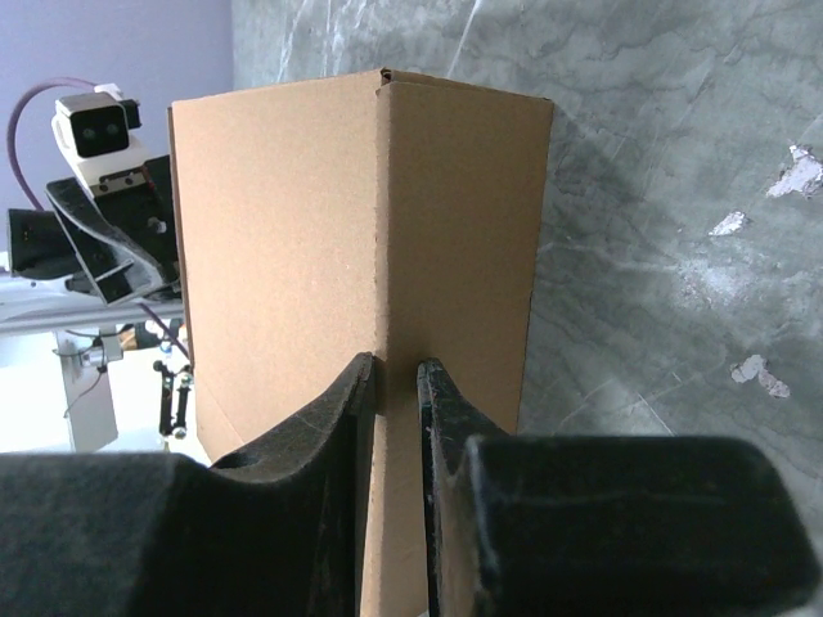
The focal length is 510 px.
Input: How far does the arm still need to advance before the fingertips are even with the cardboard at pixel 296,220 (m)?
Output: Something like 0.053 m.
Input: does the gripper need to shift left to line up with the cardboard at pixel 296,220
Output: Yep
